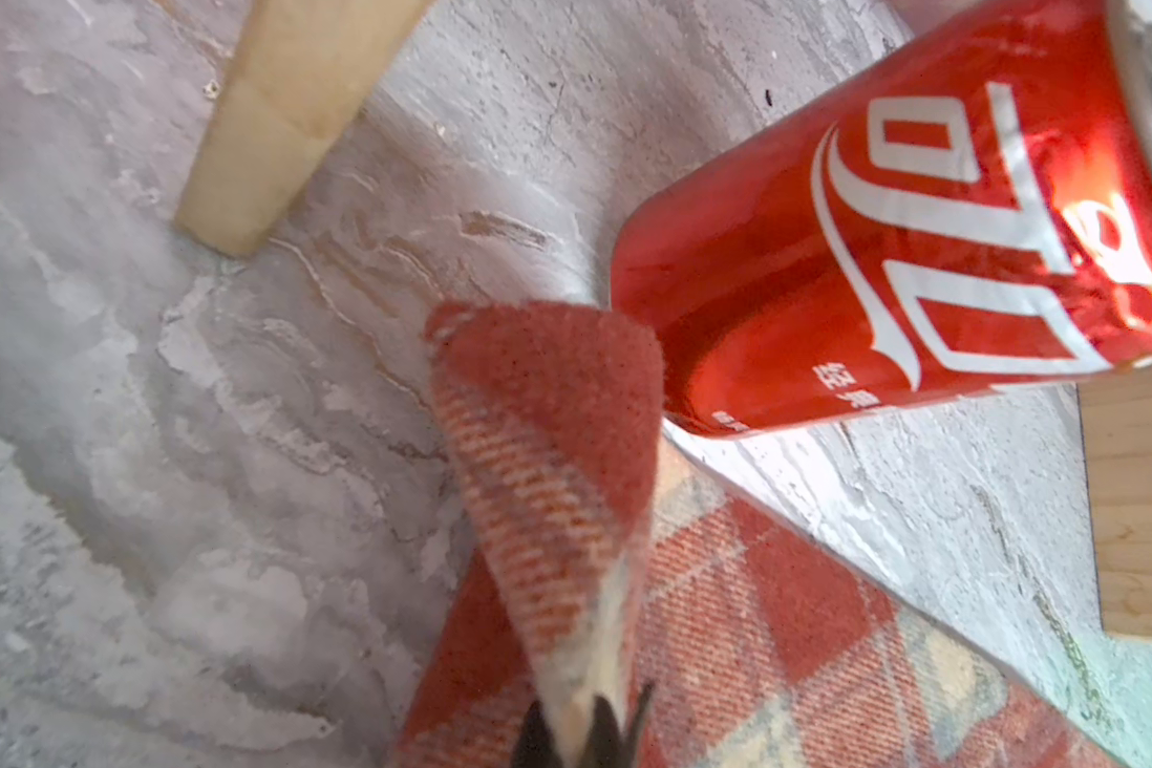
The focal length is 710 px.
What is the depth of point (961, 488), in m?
0.27
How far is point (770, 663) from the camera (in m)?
0.19
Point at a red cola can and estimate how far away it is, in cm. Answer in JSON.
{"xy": [987, 220], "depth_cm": 10.8}
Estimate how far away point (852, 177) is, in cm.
12.4
